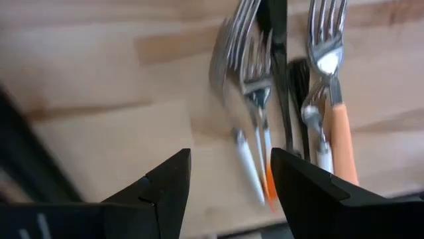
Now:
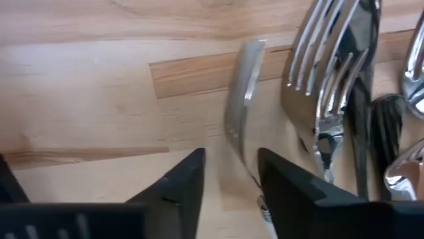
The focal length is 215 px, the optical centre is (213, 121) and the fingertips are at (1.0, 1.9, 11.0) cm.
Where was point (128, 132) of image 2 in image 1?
[121, 91]
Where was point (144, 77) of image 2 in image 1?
[129, 49]
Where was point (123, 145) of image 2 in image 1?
[117, 101]
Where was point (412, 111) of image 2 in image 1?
[315, 65]
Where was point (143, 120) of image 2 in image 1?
[131, 81]
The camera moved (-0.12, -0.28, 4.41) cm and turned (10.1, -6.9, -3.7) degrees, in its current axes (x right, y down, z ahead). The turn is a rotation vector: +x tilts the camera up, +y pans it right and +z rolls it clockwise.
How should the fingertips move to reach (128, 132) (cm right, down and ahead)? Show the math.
Match in image 1: (121, 91)
Lens distortion: small
Without the rotation = (121, 91) rotated by (-10.1, 6.9, 3.7) degrees = (152, 125)
Shift in x = 152 - 128 = 24 px
Pixels from centre = 152 - 213 = -61 px
Depth = (focal length × move right - pixels from centre × move ahead) / shift = (215 × (-0.12) - (-61) × 4.41) / 24 = (-25.8 - (-269.01)) / 24 = 243.21 / 24 = 10.1 cm
Right of the camera = (x - centre x) × depth / focal length = (128 - 213) × 10.1 / 215 = -4.0 cm
Down from the camera = (y - centre y) × depth / focal length = (132 - 121) × 10.1 / 215 = 0.5 cm
From the fingertips = (right, down, depth) - fingertips = (-4.0, 0.5, 10.1) - (1.0, 1.9, 11.0) = (-5.0, -1.4, -0.9) cm
Between the fingers? maybe
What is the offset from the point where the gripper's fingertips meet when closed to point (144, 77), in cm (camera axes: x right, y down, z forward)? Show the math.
Match in image 1: (129, 49)
Lens distortion: small
Without the rotation = (129, 49) rotated by (-10.1, 6.9, 3.7) degrees = (164, 87)
Shift in x = 164 - 144 = 20 px
Pixels from centre = 164 - 213 = -49 px
Depth = (focal length × move right - pixels from centre × move ahead) / shift = (215 × (-0.12) - (-49) × 4.41) / 20 = (-25.8 - (-216.09)) / 20 = 190.29 / 20 = 9.5 cm
Right of the camera = (x - centre x) × depth / focal length = (144 - 213) × 9.5 / 215 = -3.0 cm
Down from the camera = (y - centre y) × depth / focal length = (77 - 121) × 9.5 / 215 = -1.9 cm
From the fingertips = (right, down, depth) - fingertips = (-3.0, -1.9, 9.5) - (1.0, 1.9, 11.0) = (-4.0, -3.8, -1.5) cm
Between the fingers? no
